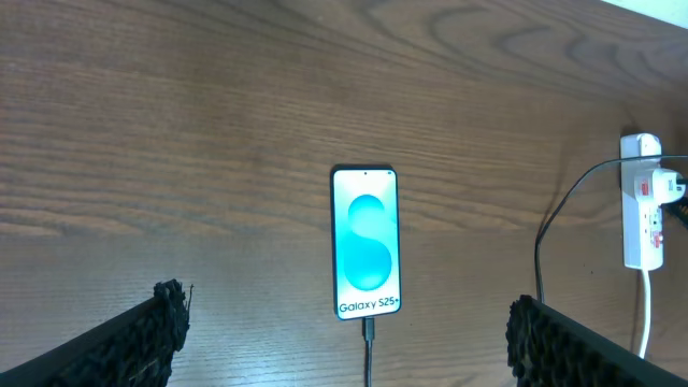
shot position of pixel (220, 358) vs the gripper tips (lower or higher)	lower
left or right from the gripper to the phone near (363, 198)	right
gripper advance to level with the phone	26.1 cm
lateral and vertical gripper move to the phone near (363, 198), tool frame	1.8 cm to the right, 9.6 cm down
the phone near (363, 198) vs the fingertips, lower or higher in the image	higher
